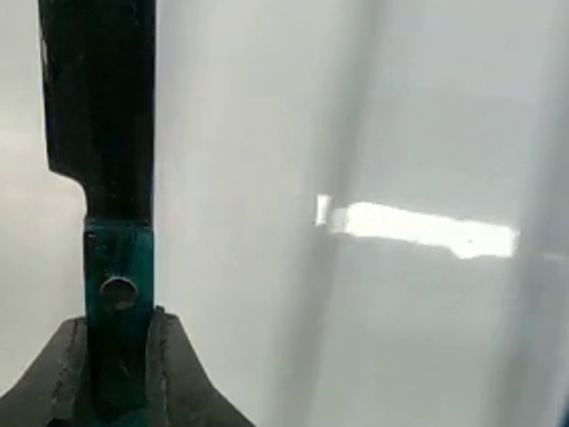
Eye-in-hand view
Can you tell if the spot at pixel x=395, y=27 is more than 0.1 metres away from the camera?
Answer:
Yes
